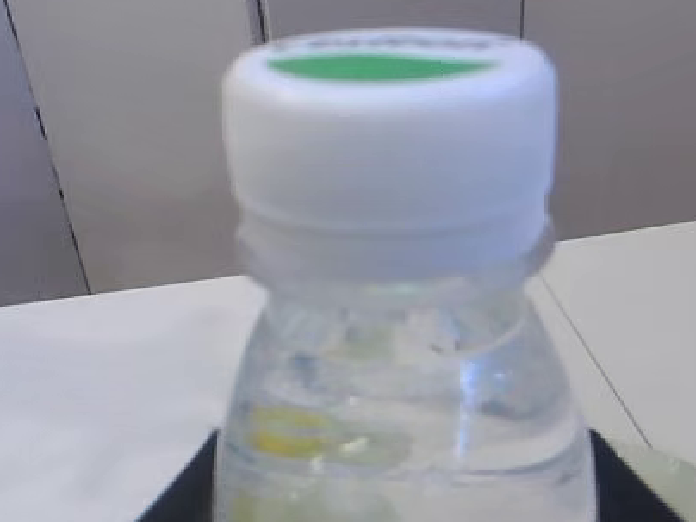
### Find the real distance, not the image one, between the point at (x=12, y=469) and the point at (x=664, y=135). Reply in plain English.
Roughly 3.6 feet.

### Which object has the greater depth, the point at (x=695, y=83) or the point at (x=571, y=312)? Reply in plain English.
I'd go with the point at (x=695, y=83).

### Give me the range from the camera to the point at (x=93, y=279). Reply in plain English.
I'd say 4.5 feet.

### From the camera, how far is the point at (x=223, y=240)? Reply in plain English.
4.4 feet from the camera.

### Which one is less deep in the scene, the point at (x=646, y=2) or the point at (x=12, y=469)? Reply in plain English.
The point at (x=12, y=469) is closer to the camera.

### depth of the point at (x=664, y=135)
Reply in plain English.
Around 4.4 feet.

